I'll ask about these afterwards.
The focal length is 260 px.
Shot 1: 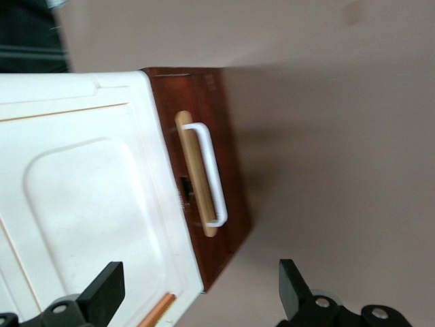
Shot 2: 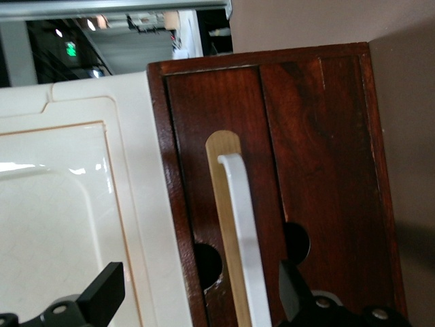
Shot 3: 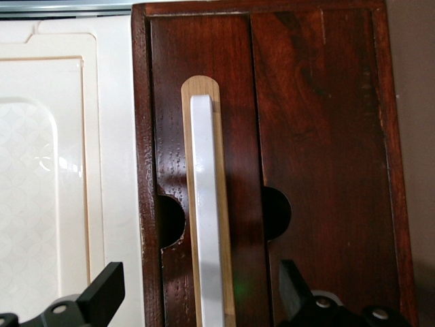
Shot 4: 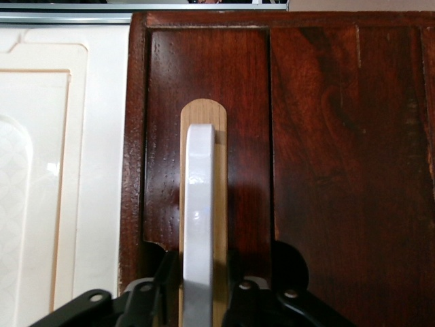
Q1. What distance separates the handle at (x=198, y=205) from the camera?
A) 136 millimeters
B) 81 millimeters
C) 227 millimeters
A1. A

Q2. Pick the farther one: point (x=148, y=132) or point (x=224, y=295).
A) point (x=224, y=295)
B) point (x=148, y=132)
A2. B

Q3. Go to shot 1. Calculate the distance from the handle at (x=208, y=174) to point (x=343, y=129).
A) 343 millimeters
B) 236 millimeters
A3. B

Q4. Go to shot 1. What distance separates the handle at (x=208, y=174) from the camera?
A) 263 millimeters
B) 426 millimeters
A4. B

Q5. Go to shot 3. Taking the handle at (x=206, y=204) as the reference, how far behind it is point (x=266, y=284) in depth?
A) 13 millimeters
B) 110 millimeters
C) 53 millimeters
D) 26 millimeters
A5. D

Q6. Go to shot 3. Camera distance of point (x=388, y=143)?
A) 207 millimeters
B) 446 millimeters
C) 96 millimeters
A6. A

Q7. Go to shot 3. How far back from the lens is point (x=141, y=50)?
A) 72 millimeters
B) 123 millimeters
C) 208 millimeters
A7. C

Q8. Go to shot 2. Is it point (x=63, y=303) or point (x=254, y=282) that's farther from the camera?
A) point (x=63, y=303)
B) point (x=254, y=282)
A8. B

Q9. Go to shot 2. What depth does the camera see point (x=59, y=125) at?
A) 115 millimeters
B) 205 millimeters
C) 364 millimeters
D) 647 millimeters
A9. B

